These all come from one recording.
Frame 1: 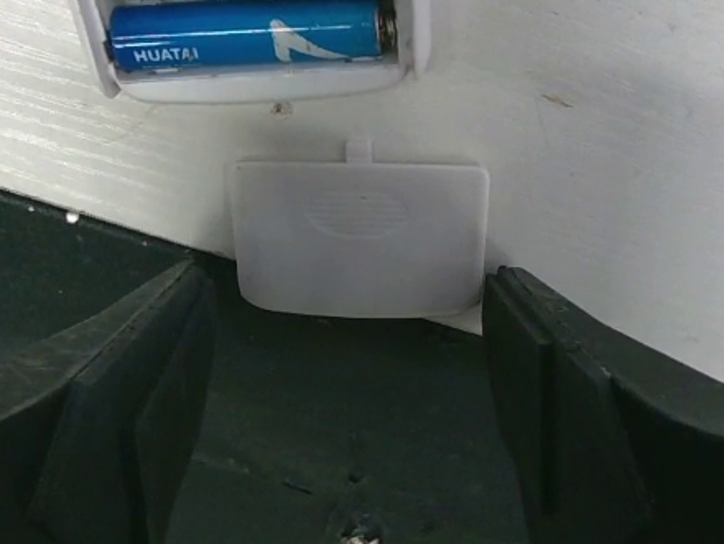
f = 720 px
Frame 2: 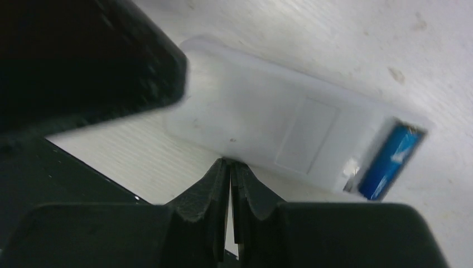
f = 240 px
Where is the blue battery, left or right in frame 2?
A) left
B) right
B) right
